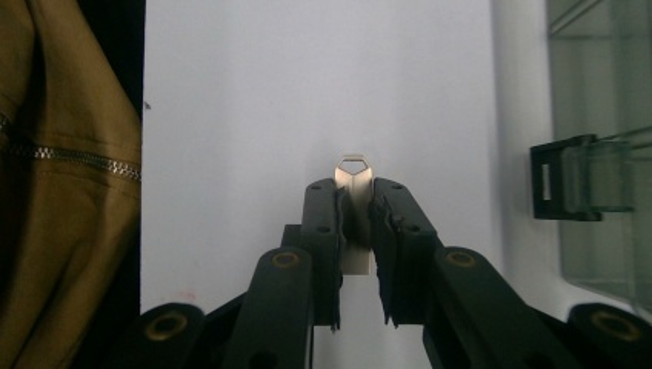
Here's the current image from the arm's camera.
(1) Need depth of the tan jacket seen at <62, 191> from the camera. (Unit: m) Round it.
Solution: 0.18 metres
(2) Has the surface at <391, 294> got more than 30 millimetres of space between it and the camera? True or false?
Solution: True
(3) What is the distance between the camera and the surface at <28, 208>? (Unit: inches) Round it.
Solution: 7 inches
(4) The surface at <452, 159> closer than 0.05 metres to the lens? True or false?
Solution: False
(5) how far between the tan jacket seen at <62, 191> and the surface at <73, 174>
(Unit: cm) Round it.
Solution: 1 centimetre
